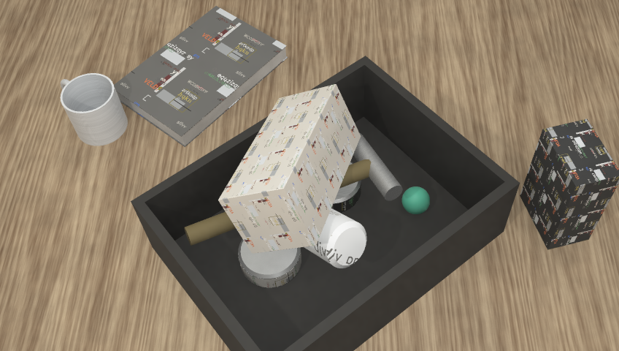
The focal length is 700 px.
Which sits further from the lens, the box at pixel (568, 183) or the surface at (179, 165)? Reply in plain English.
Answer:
The farther one is the surface at (179, 165).
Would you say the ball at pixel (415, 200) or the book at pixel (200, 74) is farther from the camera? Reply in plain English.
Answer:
The book is deeper.
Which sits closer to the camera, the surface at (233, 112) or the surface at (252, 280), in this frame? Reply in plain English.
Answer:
the surface at (252, 280)
